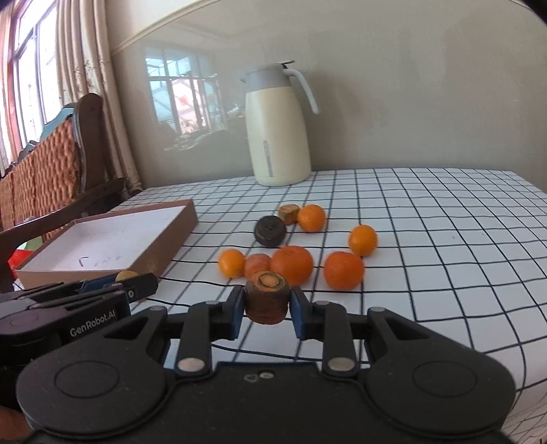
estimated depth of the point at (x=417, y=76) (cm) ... 45
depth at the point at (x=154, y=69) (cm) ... 64
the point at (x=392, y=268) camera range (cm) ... 24
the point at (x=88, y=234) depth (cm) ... 48
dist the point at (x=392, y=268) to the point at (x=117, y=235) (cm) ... 49
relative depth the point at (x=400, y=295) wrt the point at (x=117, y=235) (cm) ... -25
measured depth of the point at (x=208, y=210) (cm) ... 50
